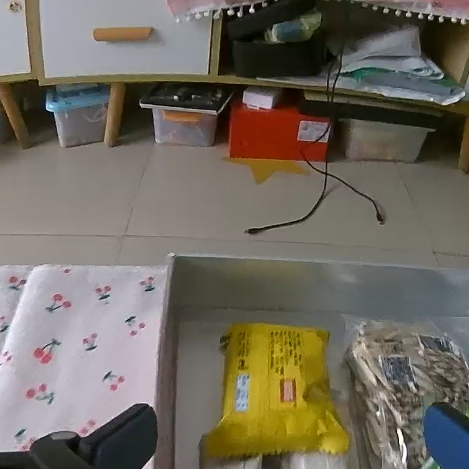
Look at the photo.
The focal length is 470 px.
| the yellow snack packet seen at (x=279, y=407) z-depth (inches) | 8.3 |
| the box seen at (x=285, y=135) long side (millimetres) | 225 |
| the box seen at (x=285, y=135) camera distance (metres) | 0.975 |
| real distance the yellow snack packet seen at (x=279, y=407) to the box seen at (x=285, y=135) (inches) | 34.2 |
